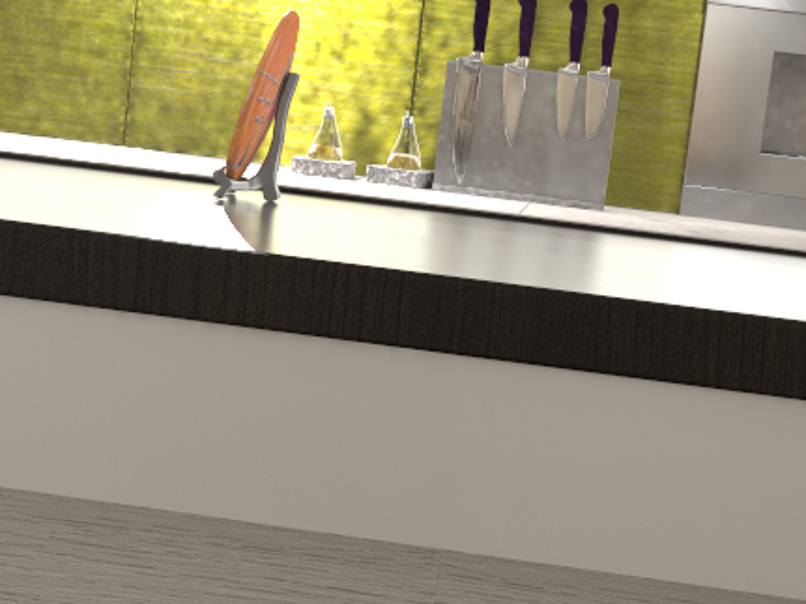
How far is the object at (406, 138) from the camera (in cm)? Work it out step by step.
Endpoints: (410, 112), (403, 170)
Real size ≈ 10.1 cm
Size in pixels = √((410 − 403)² + (170 − 112)²) = 58 px
Focal length ≈ 1660 px
Depth = focal length × real size ÷ size in pixels = 1660 × 10.1 ÷ 58 = 289.1 cm
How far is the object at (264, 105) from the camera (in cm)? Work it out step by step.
Endpoints: (295, 11), (233, 180)
Real size ≈ 18.1 cm
Size in pixels = √((295 − 233)² + (180 − 11)²) = 180 px
Depth = focal length × real size ÷ size in pixels = 1660 × 18.1 ÷ 180 = 166.9 cm
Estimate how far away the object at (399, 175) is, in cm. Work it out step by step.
Endpoints: (365, 172), (433, 180)
Real size ≈ 11.8 cm
Size in pixels = √((433 − 365)² + (180 − 172)²) = 68 px
Depth = focal length × real size ÷ size in pixels = 1660 × 11.8 ÷ 68 = 288.1 cm
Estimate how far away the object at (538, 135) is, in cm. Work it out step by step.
Endpoints: (440, 123), (612, 145)
Real size ≈ 30.0 cm
Size in pixels = √((612 − 440)² + (145 − 123)²) = 173 px
Depth = focal length × real size ÷ size in pixels = 1660 × 30.0 ÷ 173 = 287.9 cm
